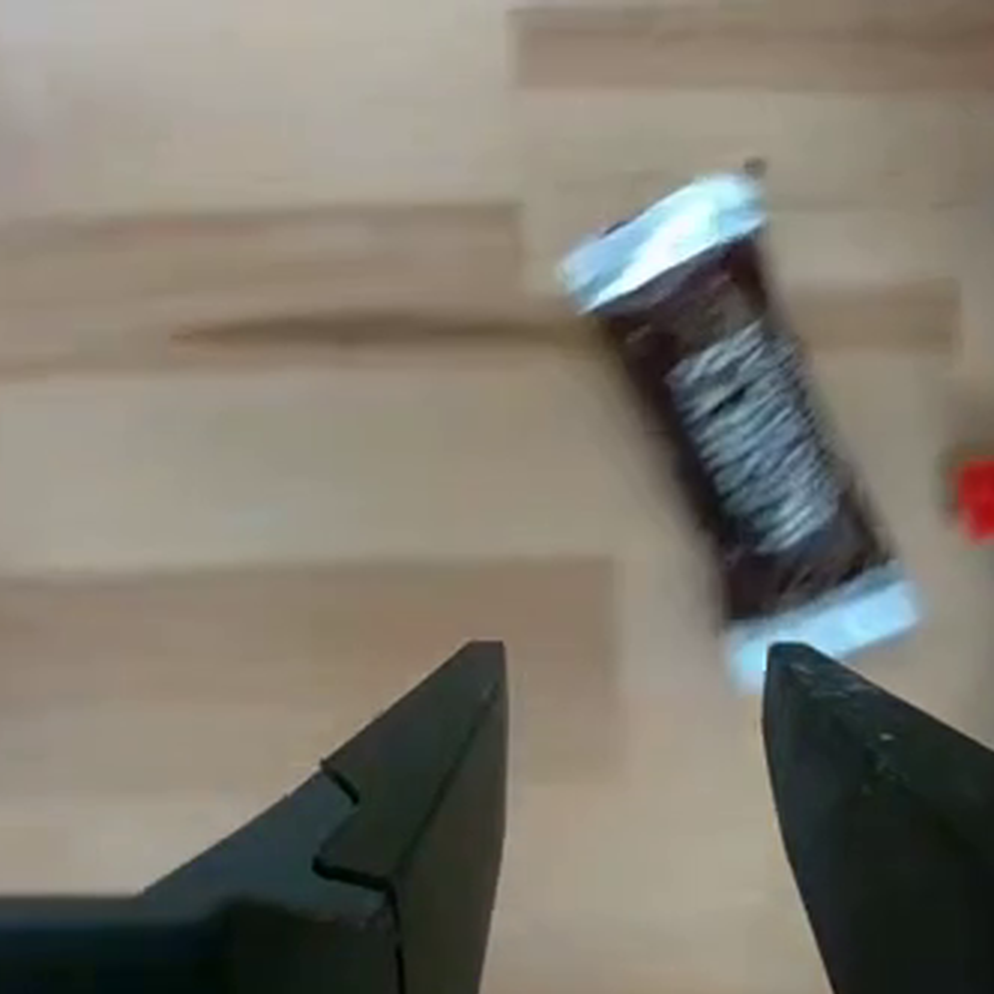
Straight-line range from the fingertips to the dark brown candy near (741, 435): 6 cm.
